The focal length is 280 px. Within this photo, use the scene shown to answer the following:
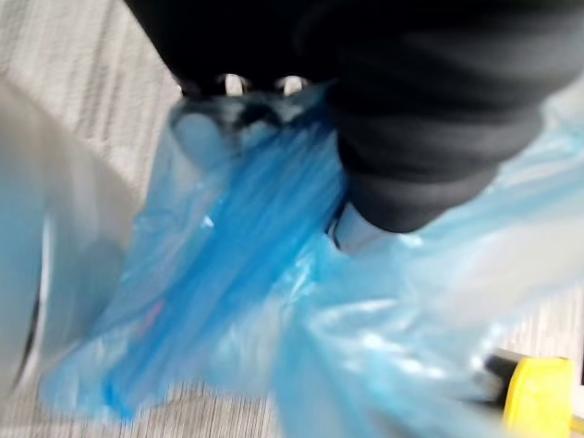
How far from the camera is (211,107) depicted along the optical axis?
90 mm

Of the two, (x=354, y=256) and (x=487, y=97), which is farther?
(x=354, y=256)

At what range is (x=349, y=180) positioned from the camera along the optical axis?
0.070 metres

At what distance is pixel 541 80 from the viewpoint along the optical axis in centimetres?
4.1

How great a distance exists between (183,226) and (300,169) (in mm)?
48

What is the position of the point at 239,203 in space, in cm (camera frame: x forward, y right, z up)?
(8.9, -1.7, 0.5)

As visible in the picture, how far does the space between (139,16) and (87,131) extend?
492 mm

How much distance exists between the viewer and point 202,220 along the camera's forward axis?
9.6cm

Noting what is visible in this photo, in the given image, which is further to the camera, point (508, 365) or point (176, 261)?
point (508, 365)

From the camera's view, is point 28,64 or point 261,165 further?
point 28,64

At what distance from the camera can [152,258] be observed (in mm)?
110

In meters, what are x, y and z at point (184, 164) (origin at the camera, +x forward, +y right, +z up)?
(0.097, -0.037, 0.019)

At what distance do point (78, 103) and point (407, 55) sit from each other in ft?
1.828

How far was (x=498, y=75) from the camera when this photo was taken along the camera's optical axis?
0.042 metres

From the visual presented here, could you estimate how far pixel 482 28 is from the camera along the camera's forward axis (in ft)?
0.128

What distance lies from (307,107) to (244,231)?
0.042m

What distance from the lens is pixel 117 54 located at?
479mm

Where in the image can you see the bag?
(393, 339)
